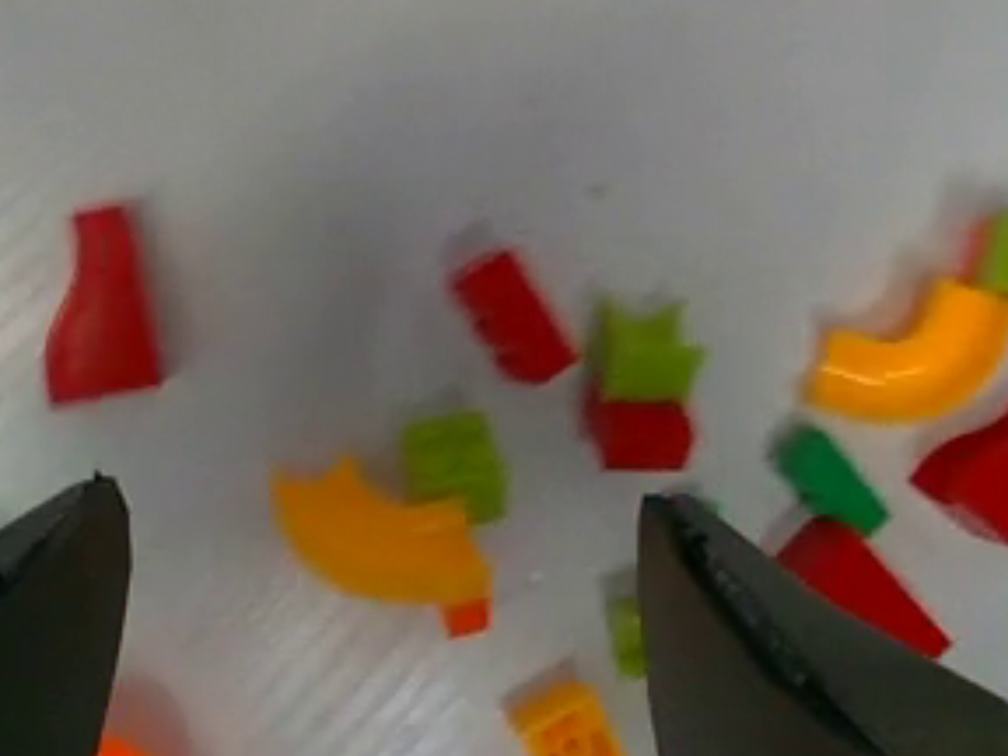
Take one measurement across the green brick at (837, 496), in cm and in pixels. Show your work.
Actual size ≈ 2.4 cm
Edge pixels: (788, 436), (868, 534)
Size in the image = √((868 - 788)² + (534 - 436)²) = 127 px
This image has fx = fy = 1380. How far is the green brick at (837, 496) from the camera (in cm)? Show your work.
Depth = focal length · actual size / size in the image = 1380 · 2.4 / 127 = 26.1 cm
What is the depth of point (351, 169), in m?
0.25
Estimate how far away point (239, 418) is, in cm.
24.8
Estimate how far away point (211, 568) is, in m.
0.25
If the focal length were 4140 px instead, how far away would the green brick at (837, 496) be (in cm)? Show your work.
Depth = focal length · actual size / size in the image = 4140 · 2.4 / 127 = 78.2 cm
